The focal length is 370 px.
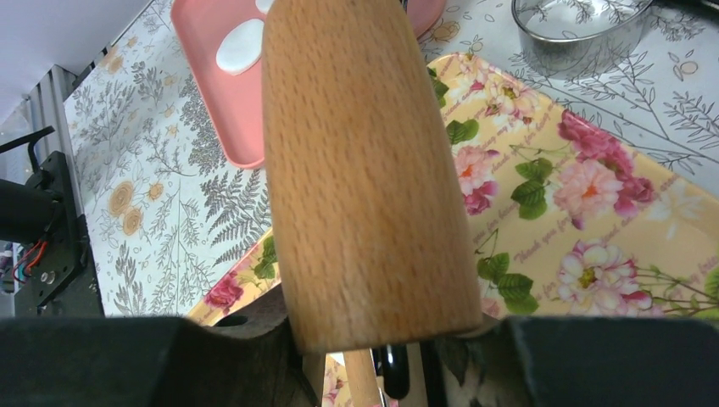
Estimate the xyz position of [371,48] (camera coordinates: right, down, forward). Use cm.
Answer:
(0.2, -3.2, 7.3)

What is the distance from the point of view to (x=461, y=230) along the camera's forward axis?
7.4 centimetres

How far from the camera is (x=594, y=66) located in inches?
8.08

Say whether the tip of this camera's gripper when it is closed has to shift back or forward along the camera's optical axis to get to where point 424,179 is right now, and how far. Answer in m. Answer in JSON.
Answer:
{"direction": "back", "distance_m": 0.080}

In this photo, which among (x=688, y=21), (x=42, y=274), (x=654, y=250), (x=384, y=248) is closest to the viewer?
(x=384, y=248)

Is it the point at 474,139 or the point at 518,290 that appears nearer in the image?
the point at 518,290

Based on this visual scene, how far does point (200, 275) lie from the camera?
300mm

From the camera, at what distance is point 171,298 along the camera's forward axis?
1.009ft

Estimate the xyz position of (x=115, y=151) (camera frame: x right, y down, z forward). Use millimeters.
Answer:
(-285, -65, 419)

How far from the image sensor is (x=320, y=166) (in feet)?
0.222

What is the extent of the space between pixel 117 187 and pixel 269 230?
24.0 centimetres

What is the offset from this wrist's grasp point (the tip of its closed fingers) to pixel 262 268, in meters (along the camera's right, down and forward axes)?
(-0.073, 0.026, 0.120)

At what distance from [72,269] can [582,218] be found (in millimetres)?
450

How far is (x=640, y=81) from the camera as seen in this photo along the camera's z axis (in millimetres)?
201

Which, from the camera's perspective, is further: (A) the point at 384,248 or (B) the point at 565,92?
(B) the point at 565,92

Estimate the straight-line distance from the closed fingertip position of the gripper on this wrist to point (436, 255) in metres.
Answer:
0.085

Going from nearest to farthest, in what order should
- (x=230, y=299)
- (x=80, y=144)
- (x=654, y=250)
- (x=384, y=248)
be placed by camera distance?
(x=384, y=248) < (x=654, y=250) < (x=230, y=299) < (x=80, y=144)

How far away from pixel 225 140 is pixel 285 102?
27.2 centimetres

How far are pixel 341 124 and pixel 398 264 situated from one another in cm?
2.8

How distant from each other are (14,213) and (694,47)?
1.886 ft

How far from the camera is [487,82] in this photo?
0.772 feet

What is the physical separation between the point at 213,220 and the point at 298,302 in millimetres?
272

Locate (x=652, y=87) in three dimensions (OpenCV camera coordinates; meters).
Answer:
(0.158, -0.065, 0.197)

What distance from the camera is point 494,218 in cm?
20.8

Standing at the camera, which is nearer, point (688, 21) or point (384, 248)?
point (384, 248)

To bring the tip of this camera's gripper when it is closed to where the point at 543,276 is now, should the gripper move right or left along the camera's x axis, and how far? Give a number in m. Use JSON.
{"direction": "right", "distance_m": 0.094}

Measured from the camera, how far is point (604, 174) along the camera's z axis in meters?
0.192
